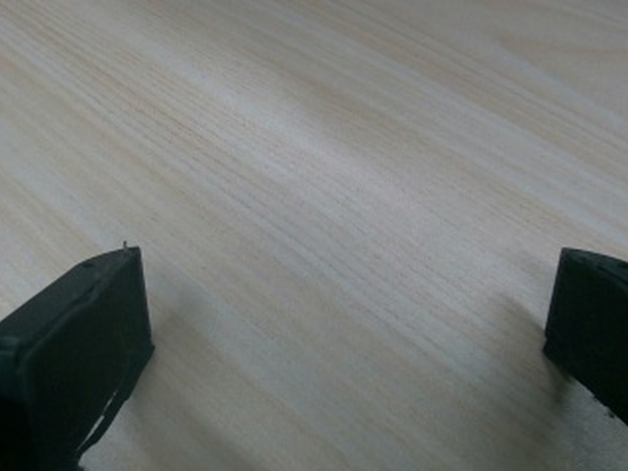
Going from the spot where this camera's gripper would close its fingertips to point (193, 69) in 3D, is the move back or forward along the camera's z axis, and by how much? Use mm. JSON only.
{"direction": "forward", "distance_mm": 25}

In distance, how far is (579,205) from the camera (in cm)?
11.5

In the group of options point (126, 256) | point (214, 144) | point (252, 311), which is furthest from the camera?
point (214, 144)

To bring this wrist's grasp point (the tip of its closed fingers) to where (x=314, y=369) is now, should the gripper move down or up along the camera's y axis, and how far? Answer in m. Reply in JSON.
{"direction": "down", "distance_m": 0.023}

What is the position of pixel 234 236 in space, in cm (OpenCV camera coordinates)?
(-2.1, 0.0, 11.0)

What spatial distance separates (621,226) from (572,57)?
0.063 m

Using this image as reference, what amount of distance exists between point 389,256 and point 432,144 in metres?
0.039

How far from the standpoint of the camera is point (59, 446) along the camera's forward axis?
59 mm

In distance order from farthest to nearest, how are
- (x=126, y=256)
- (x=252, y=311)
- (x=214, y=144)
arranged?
(x=214, y=144), (x=252, y=311), (x=126, y=256)

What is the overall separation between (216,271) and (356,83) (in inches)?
2.92

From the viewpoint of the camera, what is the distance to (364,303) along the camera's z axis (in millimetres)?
102

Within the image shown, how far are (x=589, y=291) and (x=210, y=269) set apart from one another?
80 millimetres

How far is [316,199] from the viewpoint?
11.5 cm

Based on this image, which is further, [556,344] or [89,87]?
[89,87]

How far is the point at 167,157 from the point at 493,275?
9.3 cm

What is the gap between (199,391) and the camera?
0.093 m

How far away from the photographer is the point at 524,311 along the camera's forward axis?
0.333 feet

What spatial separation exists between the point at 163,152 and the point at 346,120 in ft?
0.178

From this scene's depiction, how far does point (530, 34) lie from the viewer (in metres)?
0.146

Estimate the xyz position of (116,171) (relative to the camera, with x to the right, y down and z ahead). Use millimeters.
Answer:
(-55, -18, 119)

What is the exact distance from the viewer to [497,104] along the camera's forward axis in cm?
13.1

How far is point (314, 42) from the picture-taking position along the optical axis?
0.143 m

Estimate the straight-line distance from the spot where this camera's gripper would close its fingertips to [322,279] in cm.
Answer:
1.0

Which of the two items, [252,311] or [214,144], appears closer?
[252,311]

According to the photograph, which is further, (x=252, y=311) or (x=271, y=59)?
(x=271, y=59)

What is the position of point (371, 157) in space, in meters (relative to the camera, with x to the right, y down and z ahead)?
(0.016, -0.022, 0.121)

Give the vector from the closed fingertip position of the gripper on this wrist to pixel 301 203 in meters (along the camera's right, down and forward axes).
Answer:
(-0.011, -0.015, 0.002)
